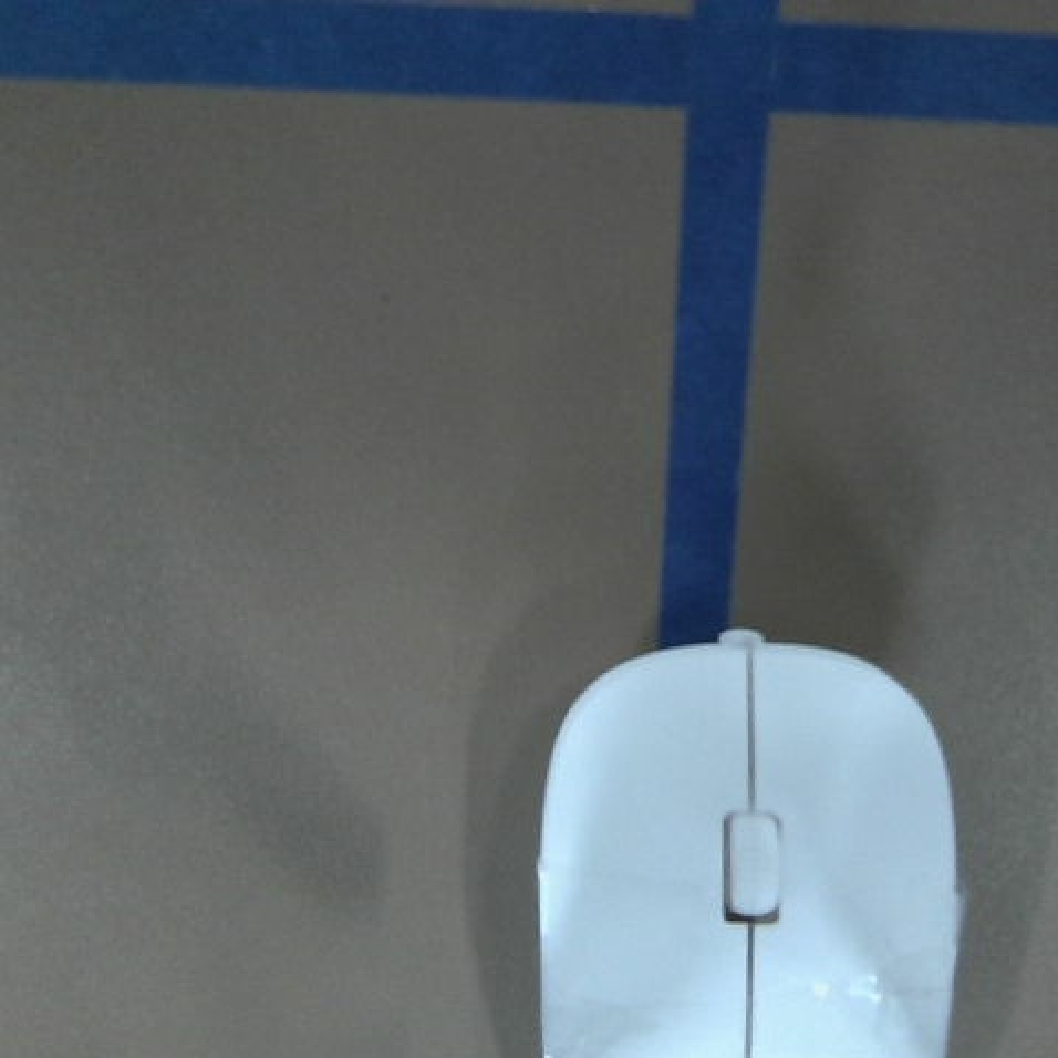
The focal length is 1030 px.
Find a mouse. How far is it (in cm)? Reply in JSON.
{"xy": [749, 868], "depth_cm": 13.5}
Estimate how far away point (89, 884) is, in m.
0.159
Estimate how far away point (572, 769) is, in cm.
13.6
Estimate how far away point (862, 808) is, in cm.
13.6
